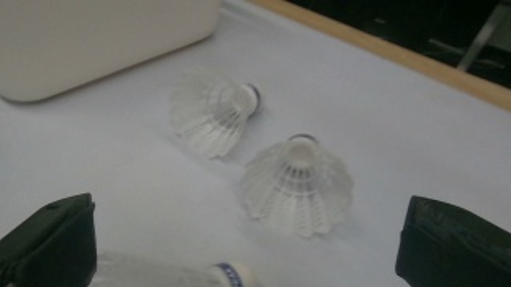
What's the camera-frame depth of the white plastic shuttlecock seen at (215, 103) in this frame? Around 0.271m.
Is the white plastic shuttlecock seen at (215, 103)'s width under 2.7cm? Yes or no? No
